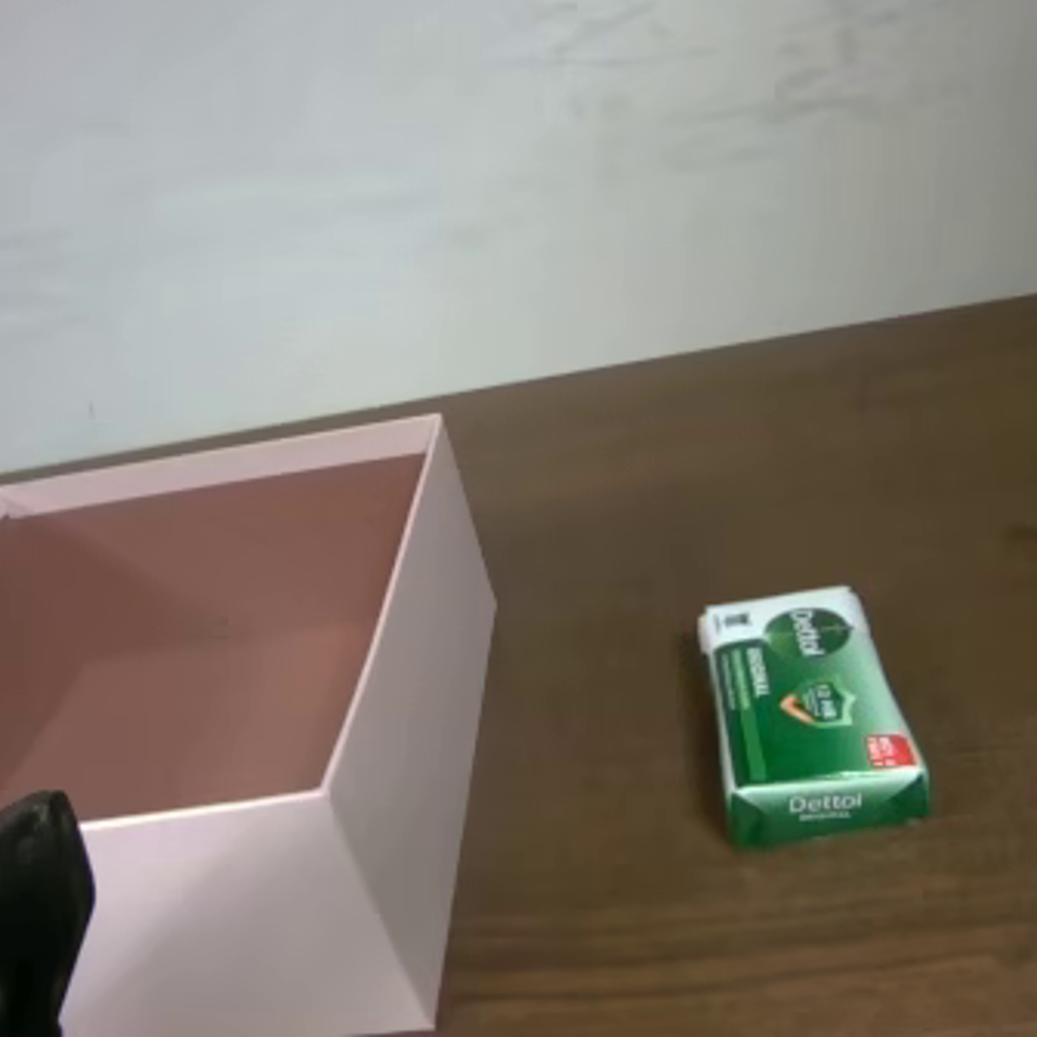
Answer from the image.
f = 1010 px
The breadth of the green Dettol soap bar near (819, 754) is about 2.0 in.
